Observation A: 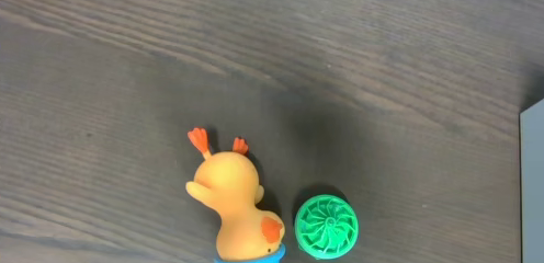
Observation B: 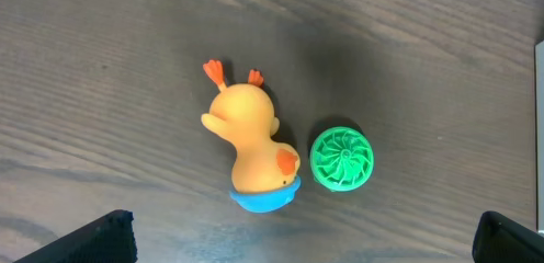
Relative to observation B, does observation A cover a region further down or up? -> up
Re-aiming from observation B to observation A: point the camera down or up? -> up
